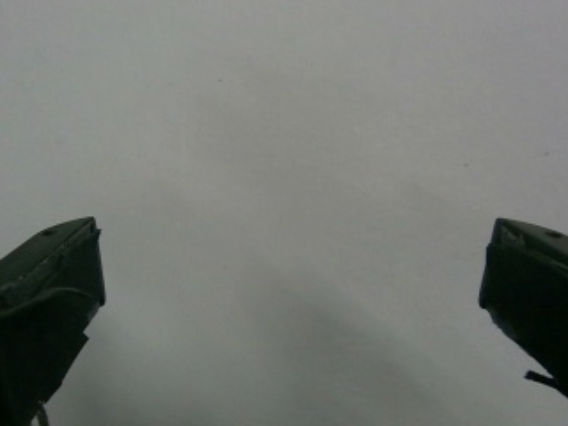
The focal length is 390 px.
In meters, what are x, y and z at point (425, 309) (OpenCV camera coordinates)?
(0.051, 0.035, 0.146)

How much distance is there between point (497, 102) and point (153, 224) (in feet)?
0.538

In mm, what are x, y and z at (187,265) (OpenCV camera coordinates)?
(-37, 20, 144)

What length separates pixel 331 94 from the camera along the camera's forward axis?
0.179 meters

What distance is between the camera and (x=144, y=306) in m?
0.137

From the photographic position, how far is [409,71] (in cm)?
18.8

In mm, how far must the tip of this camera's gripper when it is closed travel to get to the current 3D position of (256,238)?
39

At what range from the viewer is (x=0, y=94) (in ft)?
0.540

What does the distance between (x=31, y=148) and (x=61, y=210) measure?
0.111ft

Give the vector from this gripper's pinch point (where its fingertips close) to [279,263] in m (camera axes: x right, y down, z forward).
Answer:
(-0.002, 0.013, 0.035)

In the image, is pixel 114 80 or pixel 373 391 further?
pixel 114 80

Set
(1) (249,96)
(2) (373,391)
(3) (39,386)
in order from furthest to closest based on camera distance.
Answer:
1. (1) (249,96)
2. (2) (373,391)
3. (3) (39,386)

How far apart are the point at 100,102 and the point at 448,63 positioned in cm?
16.5

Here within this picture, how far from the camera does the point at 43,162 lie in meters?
0.154

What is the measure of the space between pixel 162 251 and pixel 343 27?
0.465 feet

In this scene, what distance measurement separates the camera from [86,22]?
185 millimetres

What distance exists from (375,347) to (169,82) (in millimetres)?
142

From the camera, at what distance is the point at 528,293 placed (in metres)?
0.077

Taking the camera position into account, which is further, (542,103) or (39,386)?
(542,103)

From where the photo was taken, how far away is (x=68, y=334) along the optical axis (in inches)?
2.80

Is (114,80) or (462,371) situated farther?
(114,80)

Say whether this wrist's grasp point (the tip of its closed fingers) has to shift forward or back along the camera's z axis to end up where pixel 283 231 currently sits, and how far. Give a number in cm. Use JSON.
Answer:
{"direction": "forward", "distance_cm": 3.9}

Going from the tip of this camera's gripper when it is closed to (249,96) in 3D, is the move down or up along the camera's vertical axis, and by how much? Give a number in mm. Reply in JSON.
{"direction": "up", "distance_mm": 59}

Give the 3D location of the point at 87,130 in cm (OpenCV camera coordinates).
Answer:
(-8.6, -3.6, 16.2)

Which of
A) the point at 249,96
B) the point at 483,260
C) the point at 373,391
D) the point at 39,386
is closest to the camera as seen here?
the point at 39,386

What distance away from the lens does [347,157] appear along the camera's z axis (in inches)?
6.59

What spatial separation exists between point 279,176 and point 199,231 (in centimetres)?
4.0
